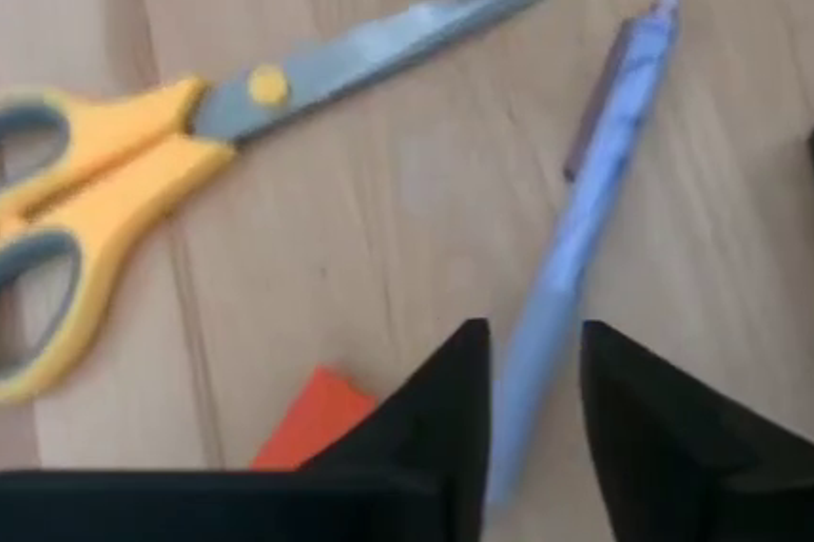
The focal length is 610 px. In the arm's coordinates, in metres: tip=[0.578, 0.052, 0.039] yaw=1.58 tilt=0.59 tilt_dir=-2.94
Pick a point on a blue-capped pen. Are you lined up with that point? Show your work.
Blue-capped pen: at (645, 44)
Spot straight below the gripper: (537, 349)
Error right in the picture: about 0.029 m
Error up in the picture: about 0.073 m
Picture right, in the arm's axes = (cos(yaw), sin(yaw)) = (cos(1.58), sin(1.58)) = (-0.009, 1.000)
Picture up, in the arm's axes = (-sin(yaw), cos(yaw)) = (-1.000, -0.009)
Move = error right * picture right + error up * picture up = 0.029 * (-0.009, 1.000) + 0.073 * (-1.000, -0.009) = (-0.073, 0.028) m
Target = tip + move = (0.578, 0.052) + (-0.073, 0.028) = (0.505, 0.080) m
Distance to move = sqrt((-0.073)^2 + 0.028^2) = 0.078 m
Lined up (within 0.02 m)? 0.078 >= 0.02, so no
